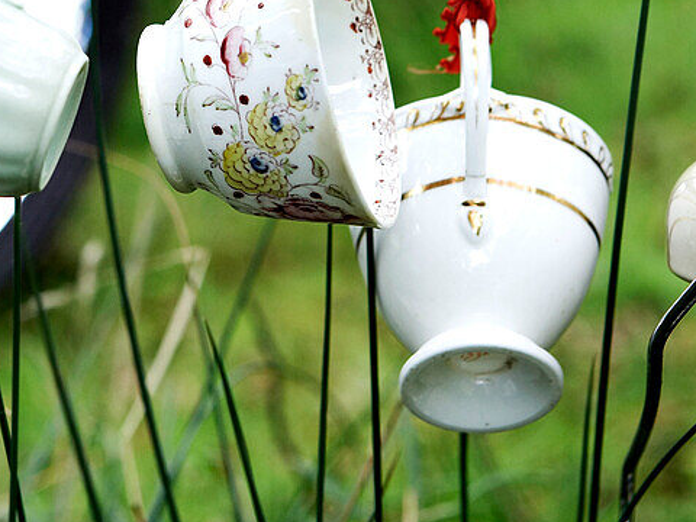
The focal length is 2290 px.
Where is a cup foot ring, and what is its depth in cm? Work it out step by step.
Location: (480, 380)
Opposite edges: (400, 382), (563, 379)
Size in pixels = √((563 - 400)² + (382 - 379)²) = 163 px
Real size ≈ 4.6 cm
Distance = focal length · real size / size in pixels = 2290 · 4.6 / 163 = 64.6 cm
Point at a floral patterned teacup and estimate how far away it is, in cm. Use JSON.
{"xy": [276, 74], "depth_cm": 59.4}
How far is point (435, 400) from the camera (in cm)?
64.5
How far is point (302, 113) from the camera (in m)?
0.59
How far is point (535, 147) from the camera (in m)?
0.64
